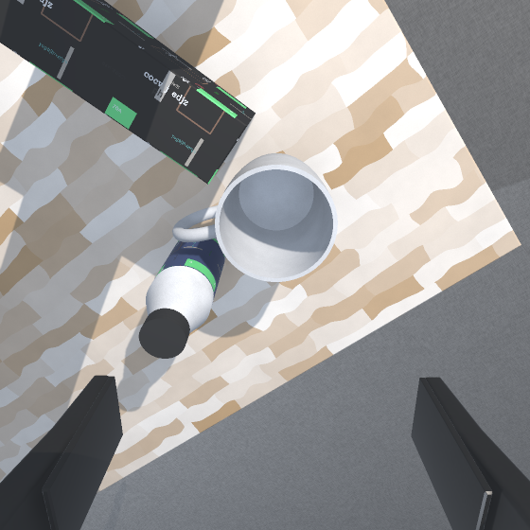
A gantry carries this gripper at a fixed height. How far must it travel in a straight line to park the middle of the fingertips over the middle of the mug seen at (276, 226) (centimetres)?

approximately 0.5cm

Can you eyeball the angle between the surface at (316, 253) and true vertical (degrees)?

approximately 1°

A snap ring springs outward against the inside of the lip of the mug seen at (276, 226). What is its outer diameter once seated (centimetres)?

approximately 7.9cm

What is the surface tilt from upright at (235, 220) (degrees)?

approximately 5°

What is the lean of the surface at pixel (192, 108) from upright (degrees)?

approximately 90°

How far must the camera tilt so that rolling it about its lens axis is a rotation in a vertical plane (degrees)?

approximately 67°

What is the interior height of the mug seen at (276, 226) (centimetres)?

approximately 9.0cm

